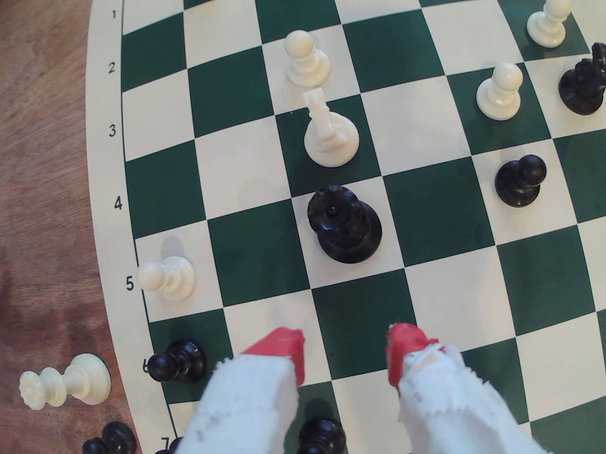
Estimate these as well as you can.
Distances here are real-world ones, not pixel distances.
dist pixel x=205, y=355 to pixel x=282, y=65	127 millimeters
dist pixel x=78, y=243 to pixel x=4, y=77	137 millimeters
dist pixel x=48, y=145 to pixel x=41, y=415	142 millimeters
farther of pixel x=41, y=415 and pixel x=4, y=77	pixel x=4, y=77
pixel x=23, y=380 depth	169 millimeters
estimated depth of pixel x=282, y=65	217 millimeters
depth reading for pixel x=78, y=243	225 millimeters
